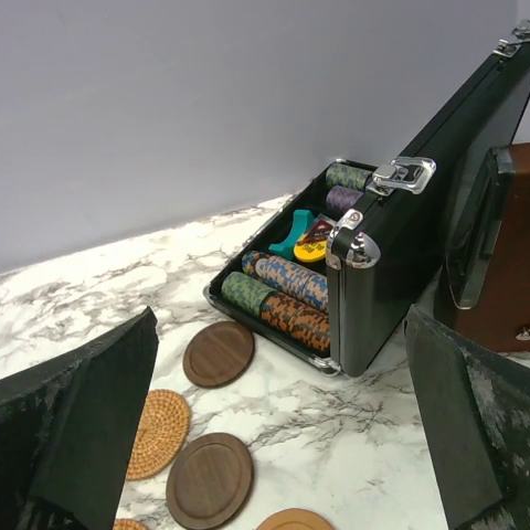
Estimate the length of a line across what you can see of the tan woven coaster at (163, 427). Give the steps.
Actual size ≈ 9.0 cm
Opposite edges: (150, 476), (173, 392)
Size in pixels = √((173 − 150)² + (476 − 392)²) = 87 px
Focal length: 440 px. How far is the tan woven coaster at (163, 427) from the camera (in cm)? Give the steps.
Distance from the camera = focal length × actual size ÷ size in pixels = 440 × 9.0 ÷ 87 = 45.5 cm
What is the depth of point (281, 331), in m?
0.48
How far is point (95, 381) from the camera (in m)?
0.10
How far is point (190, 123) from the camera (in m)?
0.61
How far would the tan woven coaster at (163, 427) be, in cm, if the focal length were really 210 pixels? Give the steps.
Distance from the camera = focal length × actual size ÷ size in pixels = 210 × 9.0 ÷ 87 = 21.7 cm
